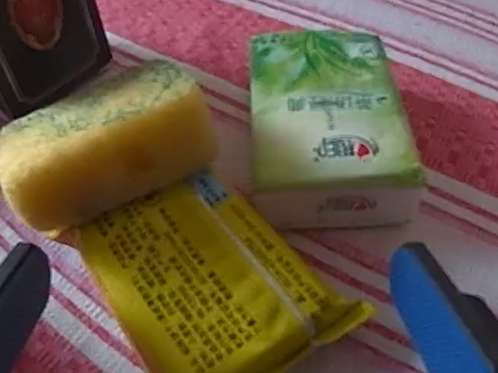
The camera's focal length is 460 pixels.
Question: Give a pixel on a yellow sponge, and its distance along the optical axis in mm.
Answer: <111, 150>, 124 millimetres

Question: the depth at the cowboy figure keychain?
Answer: I'd need a view that shows the cowboy figure keychain, and this one doesn't.

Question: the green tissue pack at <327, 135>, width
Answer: 51 millimetres

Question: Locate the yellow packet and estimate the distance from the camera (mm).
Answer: <225, 287>, 114 millimetres

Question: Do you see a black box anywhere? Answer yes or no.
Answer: yes

